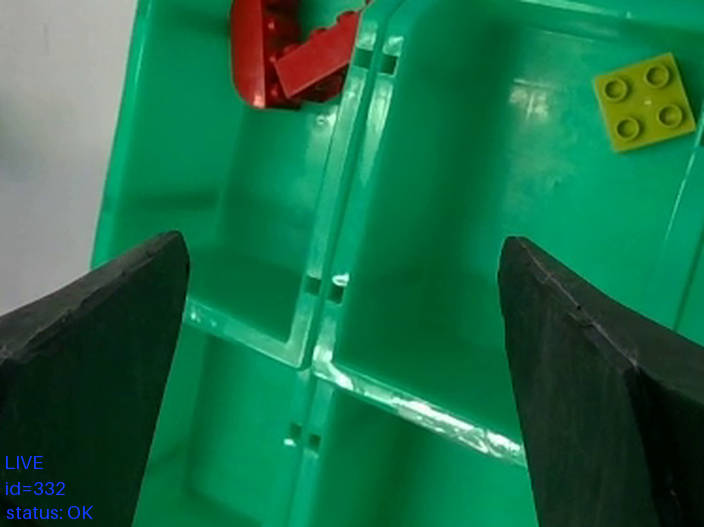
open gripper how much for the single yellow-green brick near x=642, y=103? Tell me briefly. About 3.1 cm.
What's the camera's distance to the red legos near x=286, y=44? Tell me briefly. Roughly 35.8 cm.
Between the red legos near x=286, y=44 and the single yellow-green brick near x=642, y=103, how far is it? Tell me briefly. Just about 16.7 cm.
